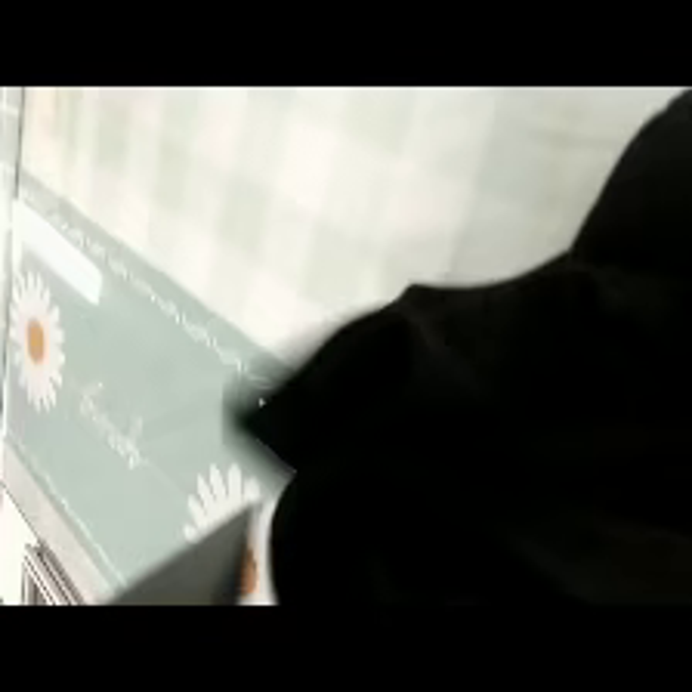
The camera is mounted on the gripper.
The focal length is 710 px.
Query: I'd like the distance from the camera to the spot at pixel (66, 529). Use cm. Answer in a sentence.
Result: It's roughly 67.3 cm from the lens.
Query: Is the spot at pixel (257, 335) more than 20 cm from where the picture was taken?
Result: yes
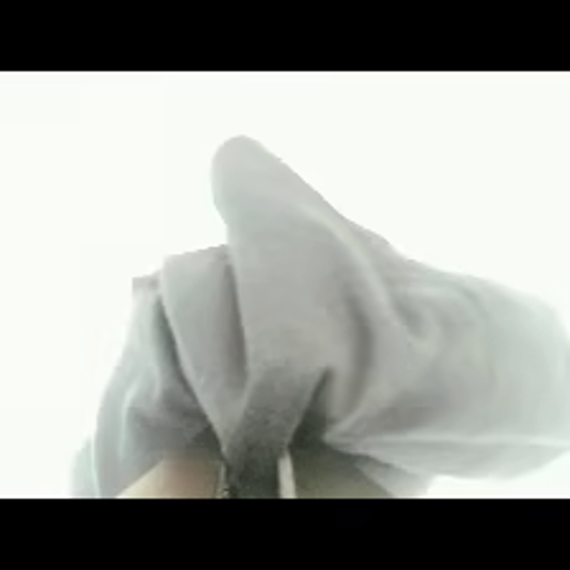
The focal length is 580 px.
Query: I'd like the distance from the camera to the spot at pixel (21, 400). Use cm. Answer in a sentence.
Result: It's roughly 44.0 cm from the lens.
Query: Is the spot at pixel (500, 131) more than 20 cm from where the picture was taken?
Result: yes
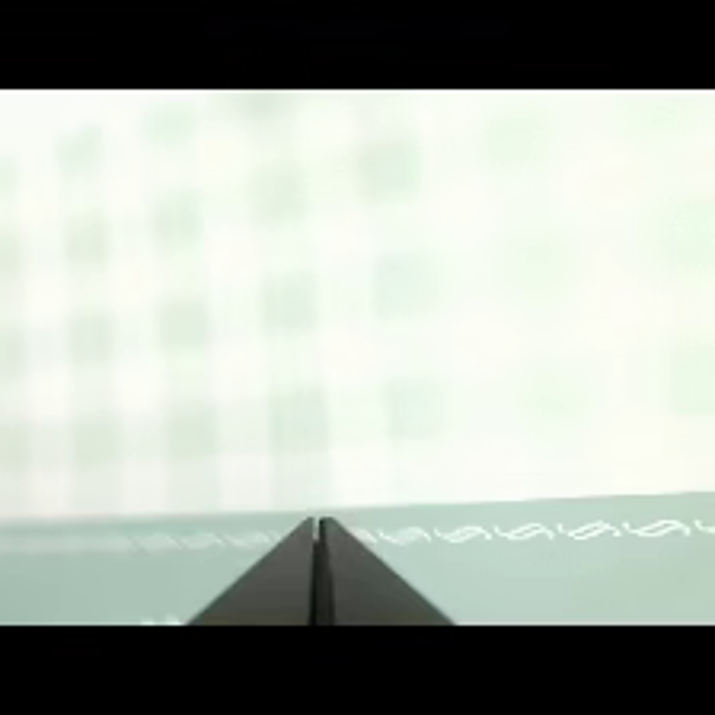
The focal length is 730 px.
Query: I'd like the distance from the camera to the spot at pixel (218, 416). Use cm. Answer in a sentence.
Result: It's roughly 49.7 cm from the lens.
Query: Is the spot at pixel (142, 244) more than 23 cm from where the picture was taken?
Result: yes
